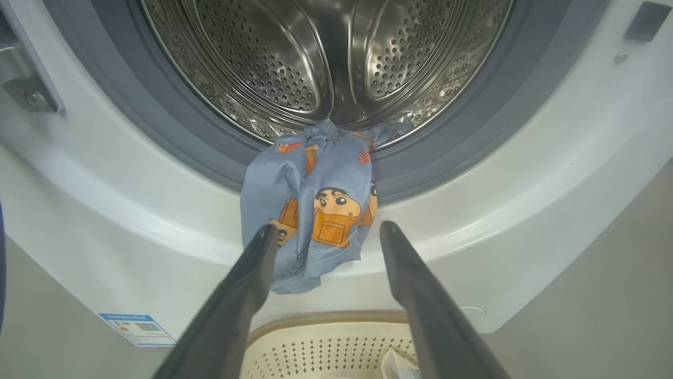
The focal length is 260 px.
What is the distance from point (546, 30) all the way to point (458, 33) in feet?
1.08

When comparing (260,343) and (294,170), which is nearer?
(294,170)

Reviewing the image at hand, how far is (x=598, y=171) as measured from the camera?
199 mm

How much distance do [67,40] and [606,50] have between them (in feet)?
1.09

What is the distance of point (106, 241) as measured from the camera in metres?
0.22

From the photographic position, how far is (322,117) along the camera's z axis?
0.53 metres

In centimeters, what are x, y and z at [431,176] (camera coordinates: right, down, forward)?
(8.1, -0.5, 21.6)

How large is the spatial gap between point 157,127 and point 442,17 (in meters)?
0.47

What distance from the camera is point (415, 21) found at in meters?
0.44

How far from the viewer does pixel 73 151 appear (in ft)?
0.59

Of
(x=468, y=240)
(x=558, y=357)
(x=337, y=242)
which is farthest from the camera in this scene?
(x=558, y=357)

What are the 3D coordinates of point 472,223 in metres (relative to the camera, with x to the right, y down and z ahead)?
(0.132, 0.039, 0.247)

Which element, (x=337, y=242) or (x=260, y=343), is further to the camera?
(x=260, y=343)

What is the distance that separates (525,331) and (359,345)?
31.5cm

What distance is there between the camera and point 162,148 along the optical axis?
18.7 centimetres

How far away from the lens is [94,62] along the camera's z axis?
14.6 centimetres

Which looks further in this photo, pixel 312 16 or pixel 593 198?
pixel 312 16

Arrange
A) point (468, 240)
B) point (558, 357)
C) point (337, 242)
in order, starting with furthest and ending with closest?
point (558, 357) → point (468, 240) → point (337, 242)

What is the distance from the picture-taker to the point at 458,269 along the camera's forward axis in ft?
0.91

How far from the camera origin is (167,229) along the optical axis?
22.8cm

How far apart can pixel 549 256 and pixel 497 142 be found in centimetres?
17.3

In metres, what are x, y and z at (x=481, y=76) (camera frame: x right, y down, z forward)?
(0.131, -0.095, 0.227)

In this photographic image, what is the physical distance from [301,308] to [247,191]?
0.621 ft
